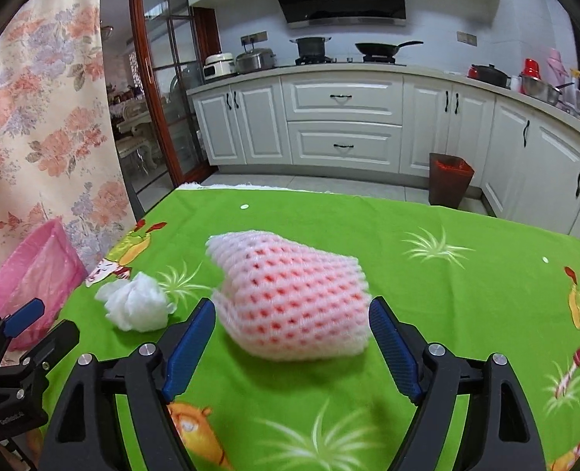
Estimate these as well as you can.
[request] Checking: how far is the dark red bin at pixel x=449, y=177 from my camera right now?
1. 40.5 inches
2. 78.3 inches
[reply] 1
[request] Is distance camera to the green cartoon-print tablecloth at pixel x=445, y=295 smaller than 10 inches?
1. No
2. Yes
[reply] 2
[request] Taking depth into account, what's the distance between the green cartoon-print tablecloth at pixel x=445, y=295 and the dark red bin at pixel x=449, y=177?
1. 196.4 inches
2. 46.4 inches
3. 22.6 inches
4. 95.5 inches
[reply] 2
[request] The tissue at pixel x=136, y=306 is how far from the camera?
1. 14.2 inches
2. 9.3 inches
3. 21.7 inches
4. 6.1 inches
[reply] 4
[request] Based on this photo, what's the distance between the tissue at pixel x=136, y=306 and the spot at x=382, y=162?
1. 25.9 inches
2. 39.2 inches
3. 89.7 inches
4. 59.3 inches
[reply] 4
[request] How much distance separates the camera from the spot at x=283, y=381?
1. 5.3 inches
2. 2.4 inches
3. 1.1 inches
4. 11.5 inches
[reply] 1
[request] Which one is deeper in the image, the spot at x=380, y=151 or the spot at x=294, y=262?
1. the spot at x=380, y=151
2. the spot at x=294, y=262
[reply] 1
